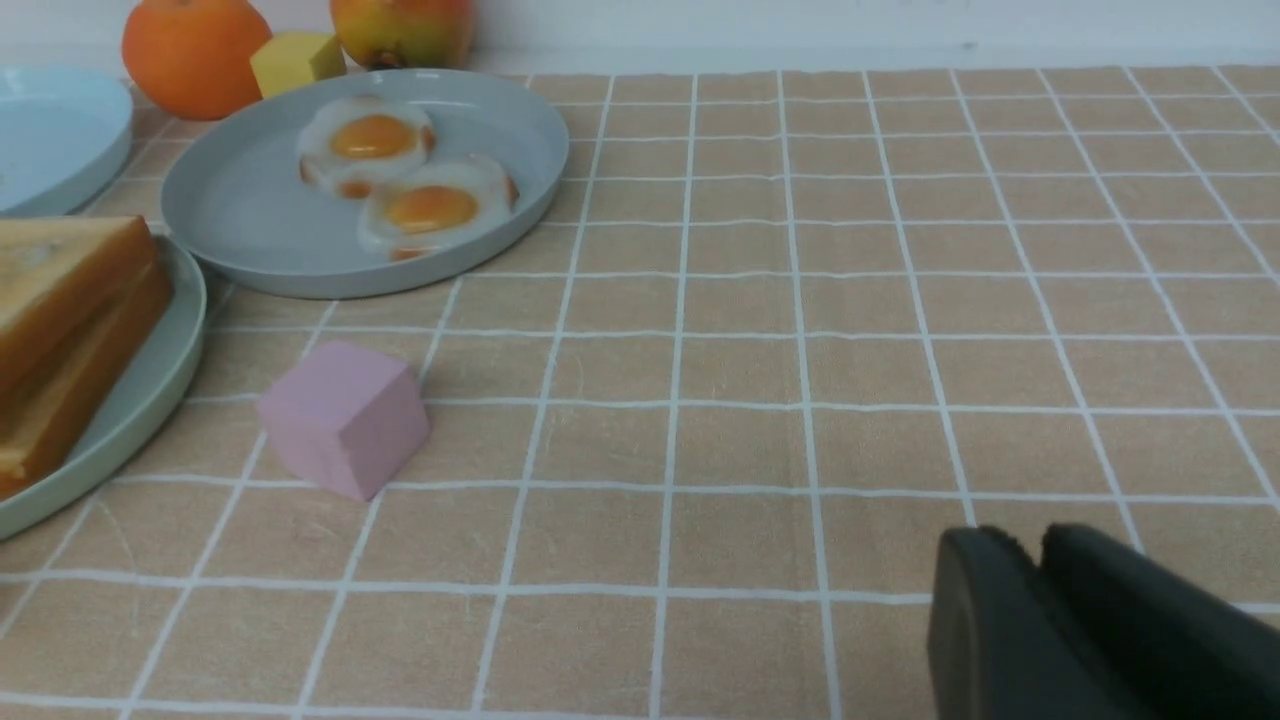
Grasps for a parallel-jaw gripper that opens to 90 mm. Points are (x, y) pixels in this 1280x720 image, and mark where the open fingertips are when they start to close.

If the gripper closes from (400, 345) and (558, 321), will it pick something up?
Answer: No

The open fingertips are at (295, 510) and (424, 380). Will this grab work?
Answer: Yes

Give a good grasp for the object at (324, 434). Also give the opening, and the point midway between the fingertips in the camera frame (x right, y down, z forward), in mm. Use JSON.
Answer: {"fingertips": [[252, 510], [442, 375]], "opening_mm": 78, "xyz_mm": [-104, 21, 308]}

